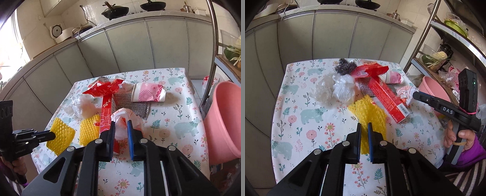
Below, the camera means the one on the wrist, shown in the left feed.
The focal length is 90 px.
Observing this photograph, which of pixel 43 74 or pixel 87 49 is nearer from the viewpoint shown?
pixel 43 74

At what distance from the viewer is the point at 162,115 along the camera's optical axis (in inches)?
7.72

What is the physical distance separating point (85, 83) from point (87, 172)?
1.385ft

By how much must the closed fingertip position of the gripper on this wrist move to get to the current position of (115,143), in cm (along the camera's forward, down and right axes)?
(3.0, 4.5, -1.1)

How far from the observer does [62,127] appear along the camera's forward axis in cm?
16.1

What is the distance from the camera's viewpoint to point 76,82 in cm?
45.7

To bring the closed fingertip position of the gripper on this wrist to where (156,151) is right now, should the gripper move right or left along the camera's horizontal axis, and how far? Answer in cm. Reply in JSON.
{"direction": "right", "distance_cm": 2.9}

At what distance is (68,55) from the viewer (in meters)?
0.777

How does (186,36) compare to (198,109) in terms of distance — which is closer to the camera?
(198,109)

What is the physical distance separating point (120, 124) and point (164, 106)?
0.459 ft

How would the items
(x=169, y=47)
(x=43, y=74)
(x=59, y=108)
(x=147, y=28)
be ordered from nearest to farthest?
(x=59, y=108)
(x=43, y=74)
(x=147, y=28)
(x=169, y=47)

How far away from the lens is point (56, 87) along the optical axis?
0.680 m

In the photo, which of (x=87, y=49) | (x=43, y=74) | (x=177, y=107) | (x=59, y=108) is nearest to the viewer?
(x=177, y=107)

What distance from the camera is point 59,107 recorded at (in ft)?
1.150

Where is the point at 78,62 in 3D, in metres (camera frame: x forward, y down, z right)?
(0.932, -0.423, -0.479)

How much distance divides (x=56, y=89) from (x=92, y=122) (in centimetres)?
68.4

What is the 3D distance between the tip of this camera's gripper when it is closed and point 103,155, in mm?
64

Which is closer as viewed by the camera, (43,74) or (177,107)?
(177,107)

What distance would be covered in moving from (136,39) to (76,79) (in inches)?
29.47

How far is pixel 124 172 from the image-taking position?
0.131 metres

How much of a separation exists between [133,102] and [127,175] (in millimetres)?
172

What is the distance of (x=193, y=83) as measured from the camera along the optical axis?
81.7 cm

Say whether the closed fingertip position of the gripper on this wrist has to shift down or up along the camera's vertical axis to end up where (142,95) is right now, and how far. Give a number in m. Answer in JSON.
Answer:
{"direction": "up", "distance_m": 0.046}

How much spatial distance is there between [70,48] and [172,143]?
1.110 m

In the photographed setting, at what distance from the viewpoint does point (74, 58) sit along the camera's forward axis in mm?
857

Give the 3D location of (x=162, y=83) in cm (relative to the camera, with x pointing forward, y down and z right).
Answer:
(27.1, -5.3, 13.4)

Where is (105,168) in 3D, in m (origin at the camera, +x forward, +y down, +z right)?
(0.145, 0.135, -0.030)
